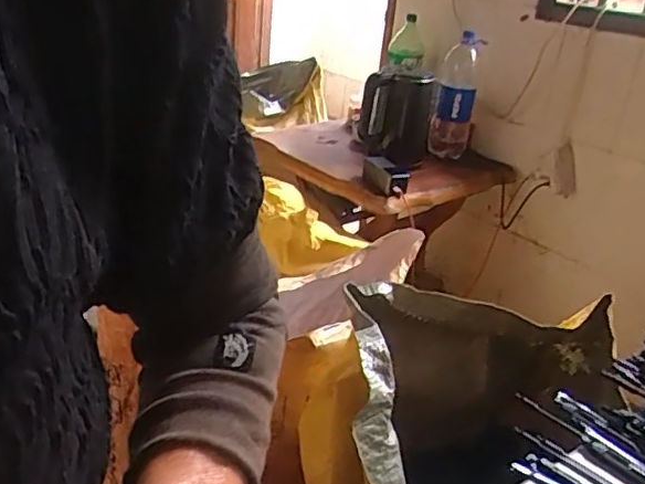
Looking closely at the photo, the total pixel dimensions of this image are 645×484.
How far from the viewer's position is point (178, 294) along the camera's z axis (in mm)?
254

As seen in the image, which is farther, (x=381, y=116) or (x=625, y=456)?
(x=381, y=116)

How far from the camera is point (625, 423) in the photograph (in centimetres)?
38.1

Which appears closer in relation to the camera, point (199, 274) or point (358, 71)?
point (199, 274)

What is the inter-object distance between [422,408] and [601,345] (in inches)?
7.54

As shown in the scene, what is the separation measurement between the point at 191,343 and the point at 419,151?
1306mm

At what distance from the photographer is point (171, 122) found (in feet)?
0.697

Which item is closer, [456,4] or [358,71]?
[456,4]

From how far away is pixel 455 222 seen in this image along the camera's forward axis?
173.4 centimetres

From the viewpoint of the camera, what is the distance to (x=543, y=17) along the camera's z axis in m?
1.332

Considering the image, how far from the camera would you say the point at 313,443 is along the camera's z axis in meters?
0.578

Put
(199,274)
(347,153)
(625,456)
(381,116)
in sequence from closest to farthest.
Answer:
1. (199,274)
2. (625,456)
3. (381,116)
4. (347,153)

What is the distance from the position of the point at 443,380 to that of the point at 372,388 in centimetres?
21.5

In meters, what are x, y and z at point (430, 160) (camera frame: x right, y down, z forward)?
(0.263, -0.199, 1.568)

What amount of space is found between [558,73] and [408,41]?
414 mm

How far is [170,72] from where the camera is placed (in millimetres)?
202

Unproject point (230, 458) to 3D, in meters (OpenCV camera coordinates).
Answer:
(-0.039, 0.090, 0.265)

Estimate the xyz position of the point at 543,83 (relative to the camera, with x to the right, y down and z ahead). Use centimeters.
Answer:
(48.0, -34.4, 139.5)

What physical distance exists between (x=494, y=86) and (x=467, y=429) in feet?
3.316

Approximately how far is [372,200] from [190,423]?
1.123 m

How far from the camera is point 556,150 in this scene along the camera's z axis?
1414mm

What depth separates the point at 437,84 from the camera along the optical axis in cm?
150.2

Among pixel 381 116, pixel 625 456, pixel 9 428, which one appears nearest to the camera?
pixel 9 428
